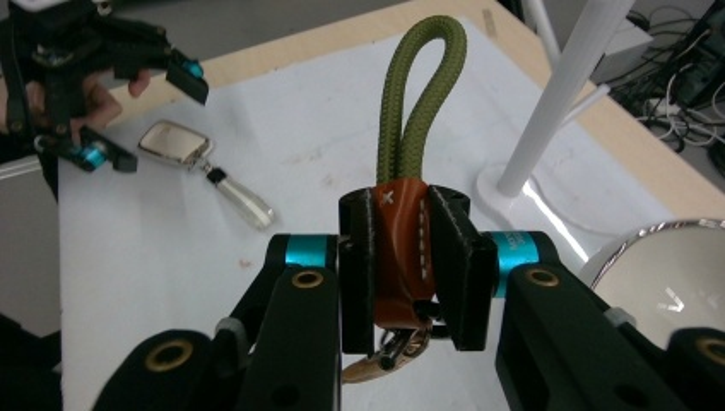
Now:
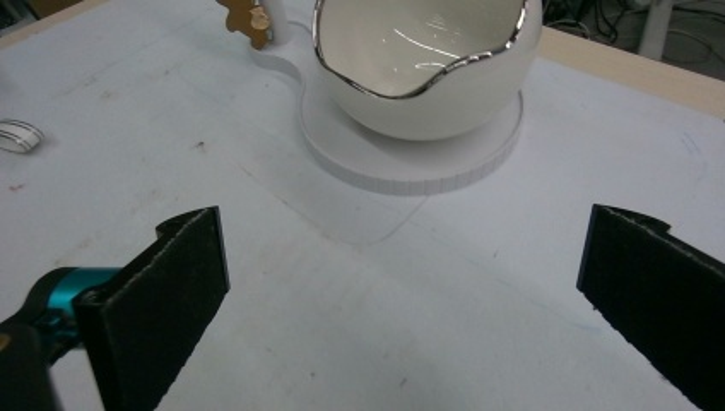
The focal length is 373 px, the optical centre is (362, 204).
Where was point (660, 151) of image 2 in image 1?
out of view
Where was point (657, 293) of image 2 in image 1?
on the gripper
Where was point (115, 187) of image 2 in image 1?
hidden
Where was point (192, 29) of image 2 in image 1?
hidden
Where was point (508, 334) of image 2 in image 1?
out of view
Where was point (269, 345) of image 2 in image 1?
out of view
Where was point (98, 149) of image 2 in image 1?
hidden
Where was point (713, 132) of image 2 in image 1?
out of view
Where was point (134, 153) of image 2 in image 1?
hidden
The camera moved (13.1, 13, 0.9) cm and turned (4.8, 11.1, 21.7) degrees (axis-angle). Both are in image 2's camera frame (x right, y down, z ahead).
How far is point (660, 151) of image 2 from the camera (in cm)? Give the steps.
Same point in image 1: out of view, so can't triangulate
Estimated depth: about 24.7 cm
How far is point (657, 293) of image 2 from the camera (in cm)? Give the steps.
Same point in image 1: it moves with the camera, so can't triangulate
Estimated depth: about 7.4 cm
